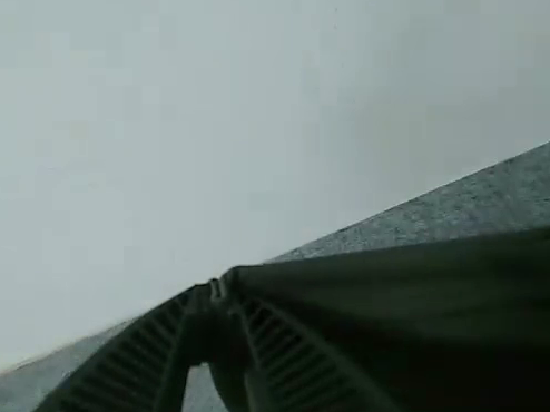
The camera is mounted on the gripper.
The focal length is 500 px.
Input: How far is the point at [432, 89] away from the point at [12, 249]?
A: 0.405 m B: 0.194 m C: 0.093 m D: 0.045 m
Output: A
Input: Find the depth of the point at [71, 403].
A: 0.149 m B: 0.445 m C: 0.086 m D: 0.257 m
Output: C
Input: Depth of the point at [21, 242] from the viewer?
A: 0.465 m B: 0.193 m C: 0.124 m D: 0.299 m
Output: A
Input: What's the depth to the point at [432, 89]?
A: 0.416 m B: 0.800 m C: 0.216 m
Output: A
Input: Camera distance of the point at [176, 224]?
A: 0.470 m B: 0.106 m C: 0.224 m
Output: A
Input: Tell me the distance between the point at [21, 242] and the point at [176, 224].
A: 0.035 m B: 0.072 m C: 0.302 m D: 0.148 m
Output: D
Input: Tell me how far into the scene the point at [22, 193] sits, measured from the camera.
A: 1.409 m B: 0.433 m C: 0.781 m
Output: B
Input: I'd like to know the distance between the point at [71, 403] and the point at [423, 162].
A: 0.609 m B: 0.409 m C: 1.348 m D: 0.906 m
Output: B
